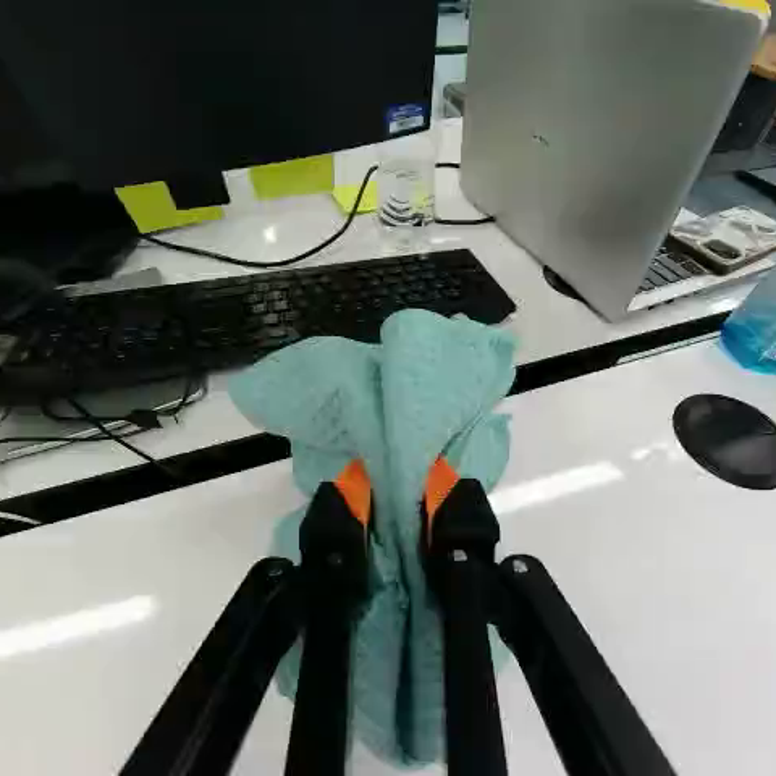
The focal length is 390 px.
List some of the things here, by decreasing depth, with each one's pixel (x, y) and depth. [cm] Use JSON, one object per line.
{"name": "yellow sticky note", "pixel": [345, 196], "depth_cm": 53.6}
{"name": "black keyboard", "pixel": [670, 264], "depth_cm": 41.3}
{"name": "yellow sticky note", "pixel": [307, 175], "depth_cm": 36.4}
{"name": "yellow sticky note", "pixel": [152, 207], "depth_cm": 33.4}
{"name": "silver laptop", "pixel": [589, 125], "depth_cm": 32.0}

